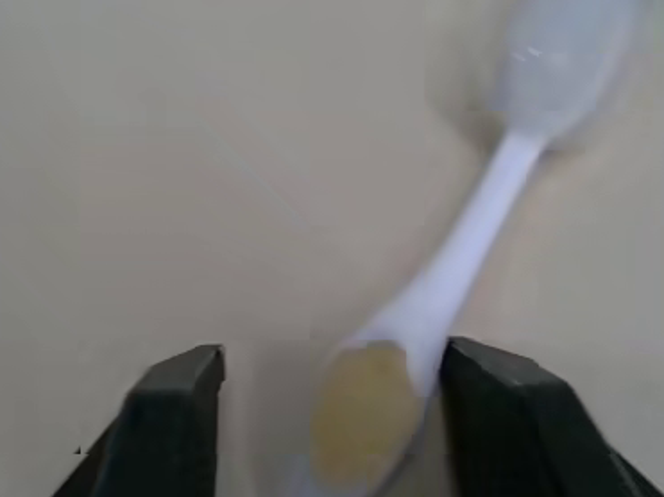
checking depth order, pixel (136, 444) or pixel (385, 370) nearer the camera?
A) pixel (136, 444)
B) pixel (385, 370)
A)
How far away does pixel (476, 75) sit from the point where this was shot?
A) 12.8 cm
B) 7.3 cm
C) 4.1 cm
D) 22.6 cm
A)
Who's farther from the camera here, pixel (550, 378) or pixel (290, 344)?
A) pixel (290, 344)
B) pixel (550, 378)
A)
